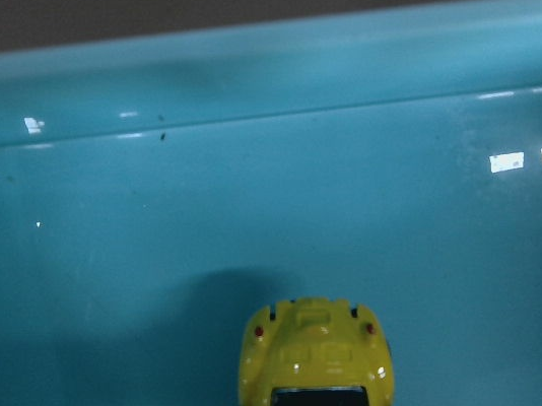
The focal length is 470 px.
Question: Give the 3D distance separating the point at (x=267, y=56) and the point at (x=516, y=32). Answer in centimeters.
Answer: 4.4

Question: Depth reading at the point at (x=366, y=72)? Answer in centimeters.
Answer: 10.5

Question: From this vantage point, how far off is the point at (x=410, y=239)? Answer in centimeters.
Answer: 18.0

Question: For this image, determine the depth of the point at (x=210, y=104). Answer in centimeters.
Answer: 13.6

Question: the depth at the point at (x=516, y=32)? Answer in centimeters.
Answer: 8.1

